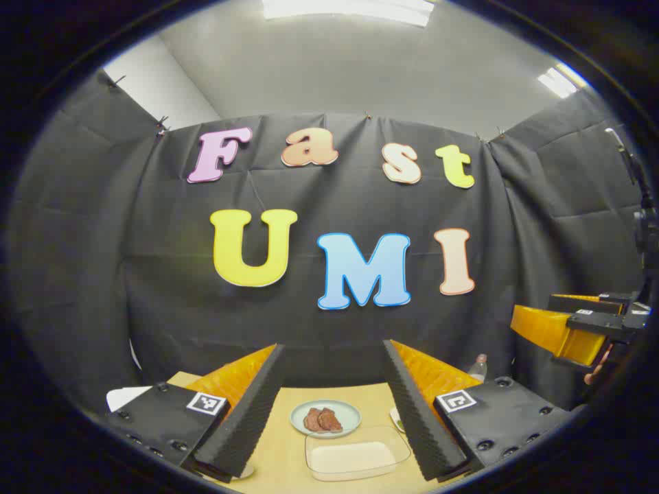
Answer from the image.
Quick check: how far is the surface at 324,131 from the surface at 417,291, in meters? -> 0.891 m.
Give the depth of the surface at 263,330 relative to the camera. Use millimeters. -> 762 mm.
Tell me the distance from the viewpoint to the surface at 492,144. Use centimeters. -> 71.7 cm.
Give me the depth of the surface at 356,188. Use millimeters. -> 843 mm.
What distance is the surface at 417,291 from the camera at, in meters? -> 0.770 m.
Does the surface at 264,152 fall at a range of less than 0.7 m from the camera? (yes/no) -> No.
